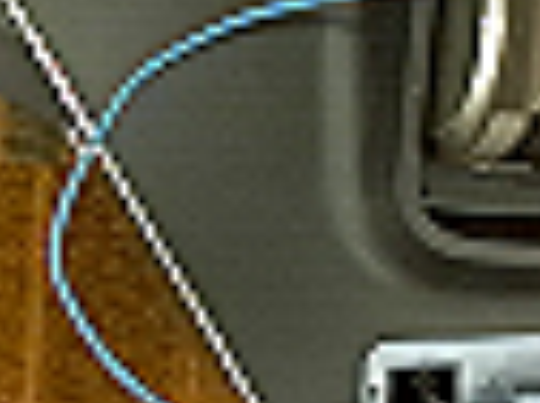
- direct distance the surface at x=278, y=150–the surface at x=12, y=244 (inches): 14.9
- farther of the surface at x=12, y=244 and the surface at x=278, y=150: surface at x=12, y=244
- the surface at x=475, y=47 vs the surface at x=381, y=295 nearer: surface at x=475, y=47
